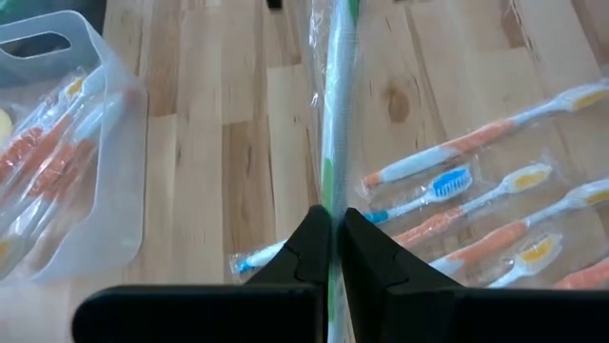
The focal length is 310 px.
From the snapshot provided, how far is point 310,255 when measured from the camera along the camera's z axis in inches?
2.80

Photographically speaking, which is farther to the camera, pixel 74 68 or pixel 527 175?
pixel 74 68

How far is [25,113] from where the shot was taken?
31.5 cm

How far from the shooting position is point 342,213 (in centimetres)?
10.1

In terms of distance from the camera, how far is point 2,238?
233mm

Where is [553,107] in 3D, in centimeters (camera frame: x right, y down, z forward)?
(18.8, -5.1, 23.3)

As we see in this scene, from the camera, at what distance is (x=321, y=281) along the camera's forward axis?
0.060 meters

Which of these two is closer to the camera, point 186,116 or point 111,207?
point 111,207

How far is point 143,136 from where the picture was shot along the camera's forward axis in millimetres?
285

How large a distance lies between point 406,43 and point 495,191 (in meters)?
0.146

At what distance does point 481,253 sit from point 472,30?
0.619 feet

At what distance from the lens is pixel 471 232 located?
8.57 inches

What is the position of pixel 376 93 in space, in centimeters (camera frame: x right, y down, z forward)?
(5.9, -6.8, 26.1)

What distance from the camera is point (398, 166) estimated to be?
0.779 ft

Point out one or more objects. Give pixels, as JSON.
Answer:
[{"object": "green toothbrush", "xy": [339, 113]}]

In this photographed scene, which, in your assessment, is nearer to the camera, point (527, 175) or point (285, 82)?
point (527, 175)

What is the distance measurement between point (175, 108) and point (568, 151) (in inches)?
12.82

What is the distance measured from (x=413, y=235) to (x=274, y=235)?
0.104 meters
